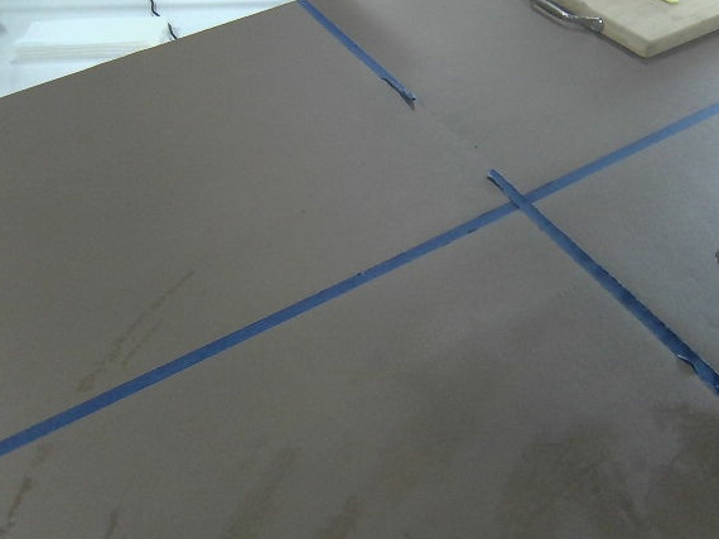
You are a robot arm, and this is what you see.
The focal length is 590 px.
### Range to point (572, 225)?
41.8cm

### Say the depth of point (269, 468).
32.2cm

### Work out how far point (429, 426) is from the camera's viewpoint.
33.0cm

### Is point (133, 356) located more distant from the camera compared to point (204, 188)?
No

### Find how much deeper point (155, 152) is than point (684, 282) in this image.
13.6cm

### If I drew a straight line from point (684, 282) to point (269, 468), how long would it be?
28.6cm

